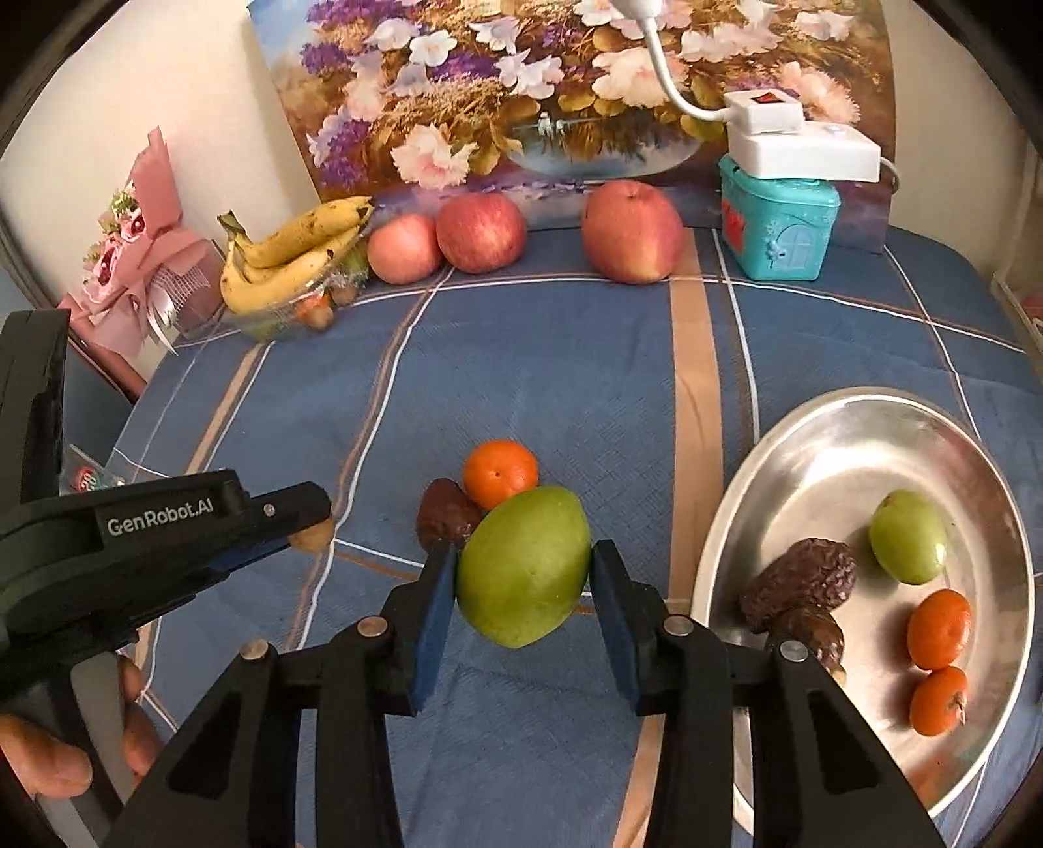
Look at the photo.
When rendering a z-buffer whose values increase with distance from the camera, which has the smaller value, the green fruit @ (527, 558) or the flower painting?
The green fruit
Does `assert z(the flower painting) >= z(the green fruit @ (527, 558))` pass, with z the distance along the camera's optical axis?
Yes
